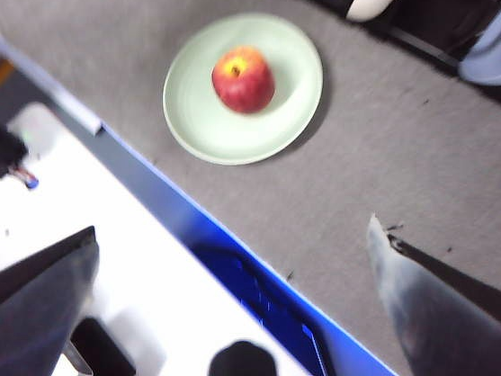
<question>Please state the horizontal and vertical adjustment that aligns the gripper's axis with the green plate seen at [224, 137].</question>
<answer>0.6 in to the left, 3.3 in down</answer>
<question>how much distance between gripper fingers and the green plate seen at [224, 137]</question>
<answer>about 14.6 in</answer>
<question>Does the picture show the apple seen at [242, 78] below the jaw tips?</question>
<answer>no</answer>
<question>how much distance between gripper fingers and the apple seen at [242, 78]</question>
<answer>about 13.3 in</answer>
